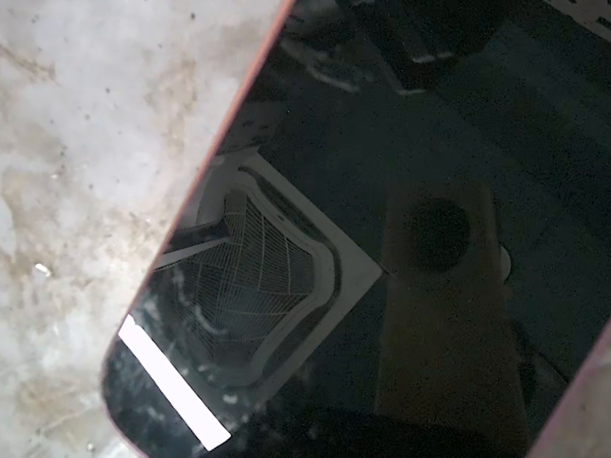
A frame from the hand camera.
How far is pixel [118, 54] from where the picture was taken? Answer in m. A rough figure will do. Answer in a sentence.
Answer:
The camera's distance to pixel [118, 54] comes out to 0.11m.
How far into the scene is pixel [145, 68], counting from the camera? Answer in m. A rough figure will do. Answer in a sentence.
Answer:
Relative to the camera, pixel [145, 68] sits at a depth of 0.11m.
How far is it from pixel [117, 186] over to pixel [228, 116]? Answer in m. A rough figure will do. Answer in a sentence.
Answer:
The distance from pixel [117, 186] to pixel [228, 116] is 0.03m.
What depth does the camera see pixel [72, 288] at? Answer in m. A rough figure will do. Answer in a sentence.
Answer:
The picture puts pixel [72, 288] at a depth of 0.12m.
